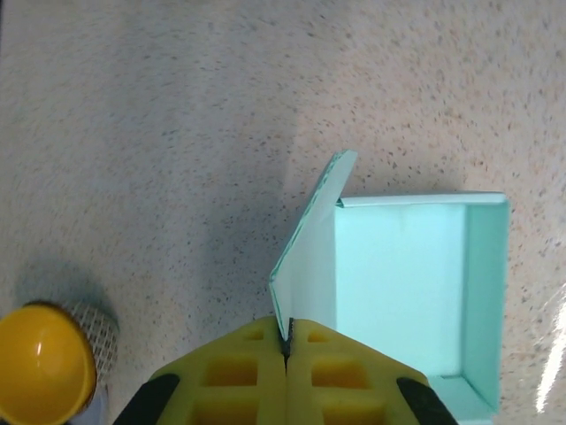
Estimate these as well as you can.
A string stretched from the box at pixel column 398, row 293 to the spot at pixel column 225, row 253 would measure 15.7 centimetres.
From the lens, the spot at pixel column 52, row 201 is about 39.5 centimetres away.
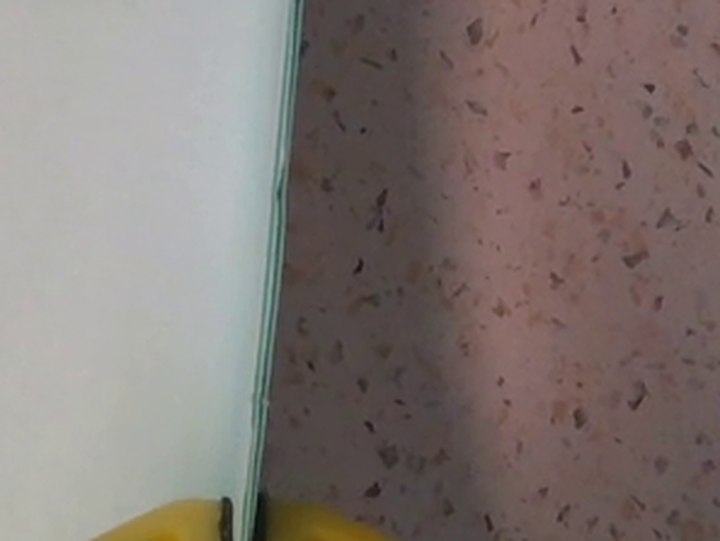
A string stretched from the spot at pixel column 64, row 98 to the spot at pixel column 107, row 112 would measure 0.7 centimetres.
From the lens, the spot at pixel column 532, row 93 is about 15.8 centimetres away.
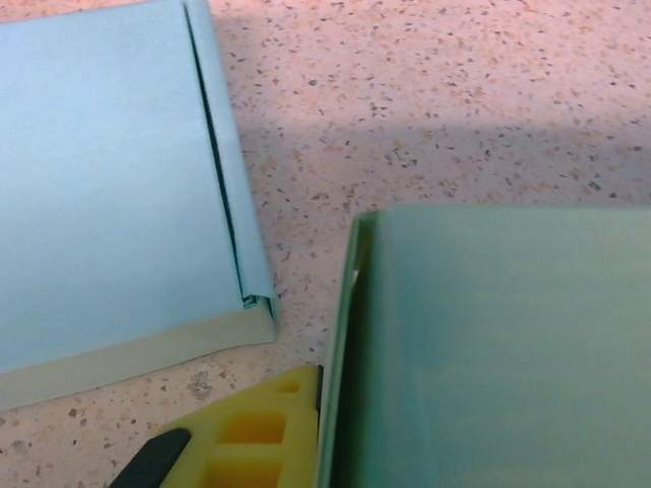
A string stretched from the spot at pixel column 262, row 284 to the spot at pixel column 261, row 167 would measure 6.9 centimetres.
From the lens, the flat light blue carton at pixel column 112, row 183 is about 10.3 centimetres away.
